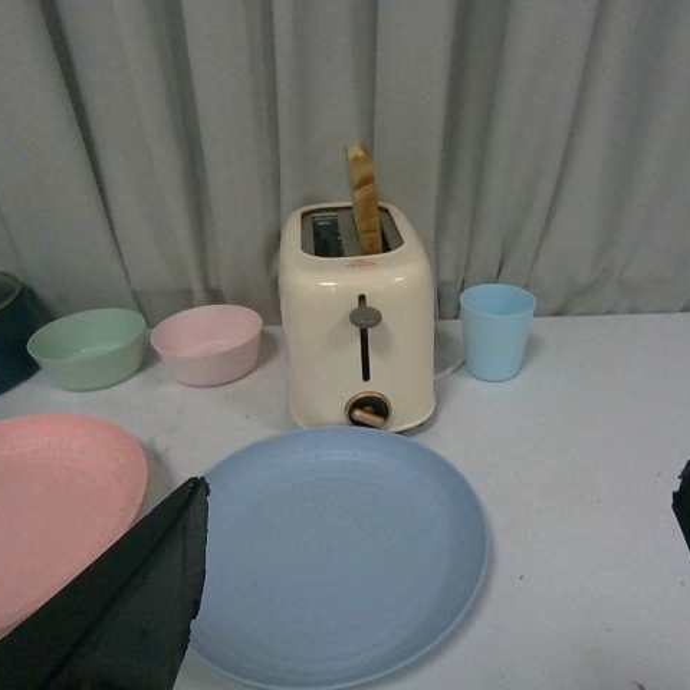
**Question:** How long does the cream toaster measure from end to end?
**Answer:** The length of the cream toaster is about 17.8 centimetres.

**Question:** How wide is the cream toaster, so I know how far to open the claw?
**Answer:** The estimated width of the cream toaster is 12.7 centimetres.

**Question:** Depth reading at the pink plate at (22,499)?
**Answer:** Along the camera's viewing axis, the pink plate at (22,499) is 45.3 centimetres out.

